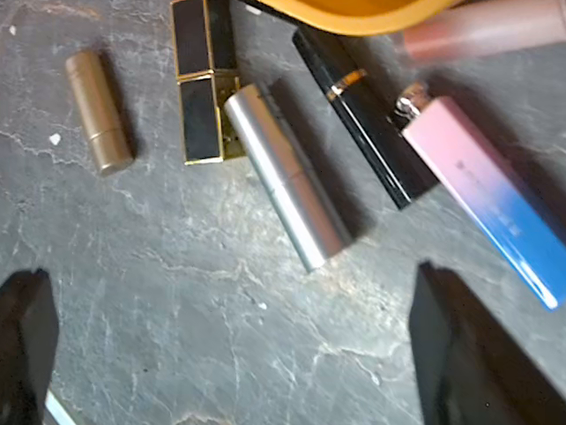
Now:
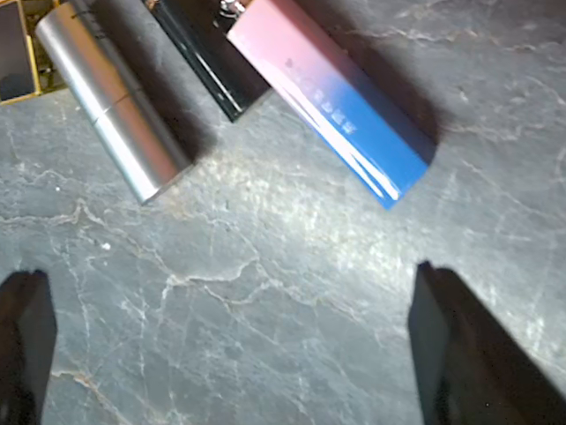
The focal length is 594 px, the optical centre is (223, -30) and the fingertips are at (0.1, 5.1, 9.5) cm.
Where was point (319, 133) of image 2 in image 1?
[483, 233]
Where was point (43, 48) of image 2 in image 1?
[229, 121]
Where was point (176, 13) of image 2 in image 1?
[354, 107]
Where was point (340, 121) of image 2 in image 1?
[507, 224]
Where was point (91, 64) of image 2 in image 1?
[272, 141]
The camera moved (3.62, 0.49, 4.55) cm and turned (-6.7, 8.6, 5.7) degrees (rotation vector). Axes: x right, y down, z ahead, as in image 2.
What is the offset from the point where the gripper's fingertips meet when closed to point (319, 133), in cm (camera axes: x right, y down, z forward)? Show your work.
In image 1: (483, 233)
Lens distortion: small
Without the rotation = (483, 233) rotated by (6.7, -8.6, -5.7) degrees = (394, 122)
Parallax in x = 394 - 319 = 75 px
Pixels from centre = 394 - 223 = 171 px
Depth = (focal length * move right - pixels from centre * move ahead) / parallax = (594 * 3.62 - 171 * 4.55) / 75 = (2150.28 - 778.05) / 75 = 1372.23 / 75 = 18.3 cm
Right of the camera: about 3.0 cm
Down from the camera: about 4.7 cm
Offset = (right, down, depth) - fingertips = (3.0, 4.7, 18.3) - (0.1, 5.1, 9.5) = (2.9, -0.4, 8.8) cm
Would the fingertips close on that exact spot? no
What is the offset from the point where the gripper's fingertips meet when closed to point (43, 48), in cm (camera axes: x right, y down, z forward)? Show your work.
In image 1: (229, 121)
Lens distortion: small
Without the rotation = (229, 121) rotated by (6.7, -8.6, -5.7) degrees = (152, 53)
Parallax in x = 152 - 43 = 109 px
Pixels from centre = 152 - 223 = -71 px
Depth = (focal length * move right - pixels from centre * move ahead) / parallax = (594 * 3.62 - (-71) * 4.55) / 109 = (2150.28 - (-323.05)) / 109 = 2473.33 / 109 = 22.7 cm
Right of the camera: about -6.9 cm
Down from the camera: about 2.8 cm
Offset = (right, down, depth) - fingertips = (-6.9, 2.8, 22.7) - (0.1, 5.1, 9.5) = (-7.0, -2.3, 13.2) cm
Would the fingertips close on that exact spot? no
